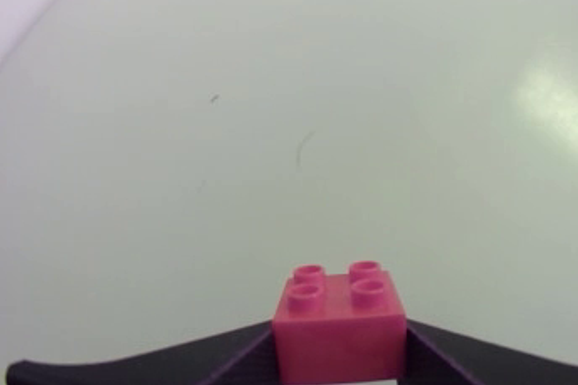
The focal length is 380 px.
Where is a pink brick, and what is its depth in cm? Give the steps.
Pixel: (340, 315)
Edge pixels: (272, 328), (405, 318)
Size in pixels = √((405 − 272)² + (328 − 318)²) = 133 px
Real size ≈ 3.3 cm
Distance from the camera = focal length × real size ÷ size in pixels = 380 × 3.3 ÷ 133 = 9.4 cm
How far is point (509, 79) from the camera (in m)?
0.19
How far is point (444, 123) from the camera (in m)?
0.19
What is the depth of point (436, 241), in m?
0.17
